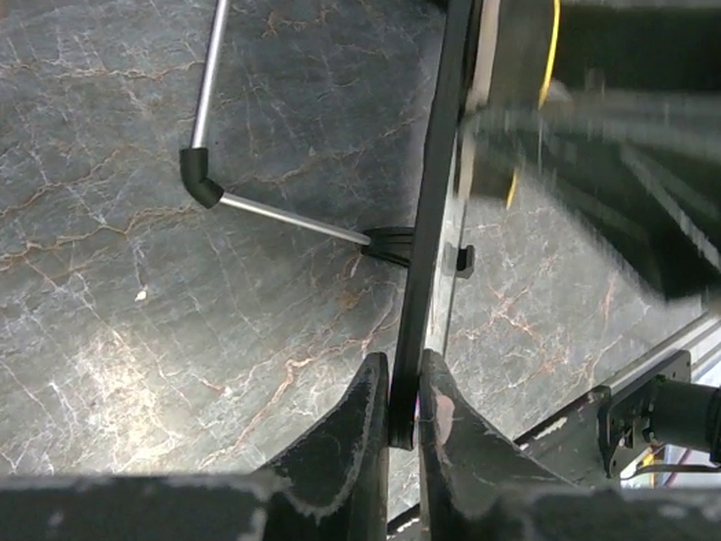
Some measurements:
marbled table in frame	True.
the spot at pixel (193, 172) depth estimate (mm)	255
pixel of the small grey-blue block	Small grey-blue block not found.
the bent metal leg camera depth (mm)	263
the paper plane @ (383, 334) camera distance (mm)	Not found.
